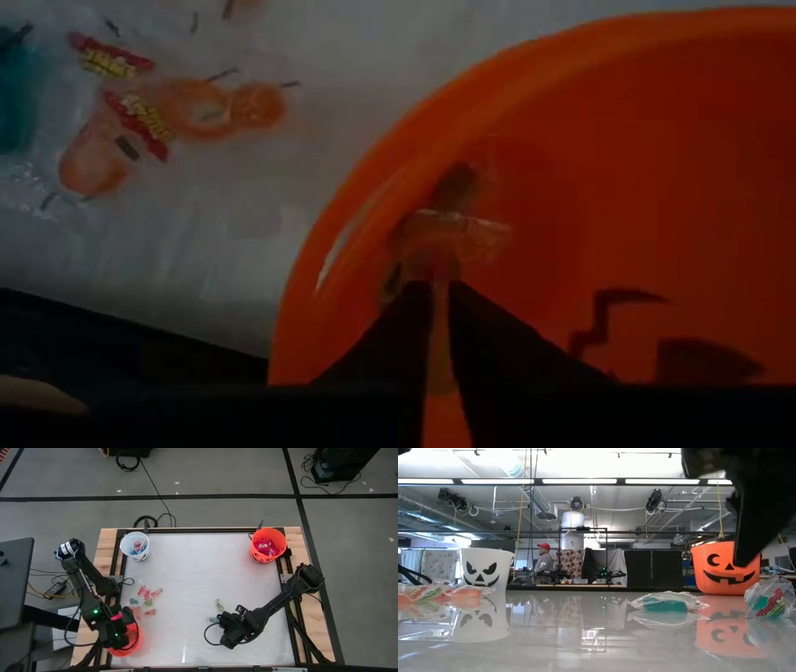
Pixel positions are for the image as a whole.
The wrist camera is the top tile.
the point at column 94, row 257 camera range (cm): 15.5
the point at column 105, row 380 distance from lens (cm): 14.4
the point at column 210, row 62 to the point at column 285, row 74 dist (cm): 2.6
measured depth of the point at column 210, row 62 (cm): 14.5
depth at the point at column 44, row 298 (cm): 15.5
the point at column 94, row 241 depth value (cm): 15.4
